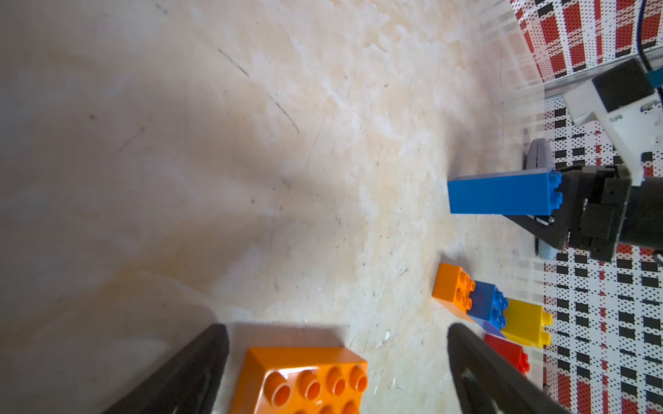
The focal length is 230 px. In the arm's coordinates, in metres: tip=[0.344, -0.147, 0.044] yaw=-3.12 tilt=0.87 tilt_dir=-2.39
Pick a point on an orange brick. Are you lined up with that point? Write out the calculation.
Orange brick: at (304, 380)
Where the gripper would land if lowered vertically: (294, 312)
Error right in the image ≈ -0.007 m (measured in the arm's xy plane; from this camera angle, the point appears right of the landing spot)
Error up in the image ≈ -0.019 m
Image right, in the arm's axes = (cos(yaw), sin(yaw)) = (cos(-3.12), sin(-3.12)) = (-1.000, -0.022)
Image up, in the arm's axes = (-sin(yaw), cos(yaw)) = (0.022, -1.000)
Move = error right × image right + error up × image up = -0.007 × (-1.000, -0.022) + (-0.019) × (0.022, -1.000) = (0.007, 0.019) m
New position = tip + move = (0.344, -0.147) + (0.007, 0.019) = (0.351, -0.128) m
Length of the move = √(0.007² + 0.019²) = 0.02025 m
Lined up (within 0.02 m)? 0.02025 ≥ 0.02, so no
